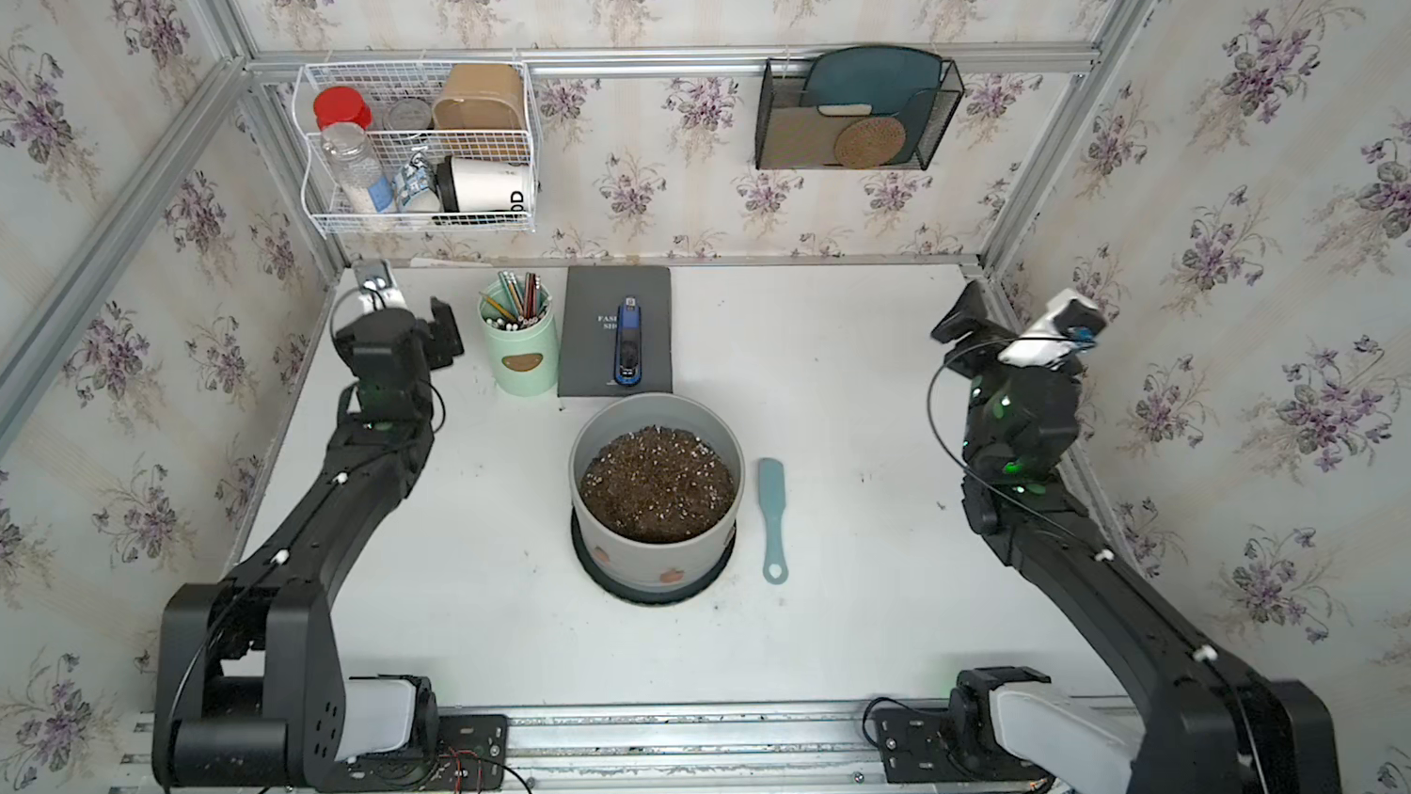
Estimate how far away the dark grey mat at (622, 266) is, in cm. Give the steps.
Physical size ≈ 17.6 cm
Opposite edges: (570, 266), (673, 267)
Apparent size = √((673 - 570)² + (267 - 266)²) = 103 px
Focal length ≈ 690 px
Depth = focal length × physical size / apparent size = 690 × 17.6 / 103 = 117.9 cm
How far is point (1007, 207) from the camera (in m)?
1.19
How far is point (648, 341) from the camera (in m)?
1.07
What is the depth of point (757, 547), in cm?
89.8
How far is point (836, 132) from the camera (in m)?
0.98
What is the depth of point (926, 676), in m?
0.82
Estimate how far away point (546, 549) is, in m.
0.89
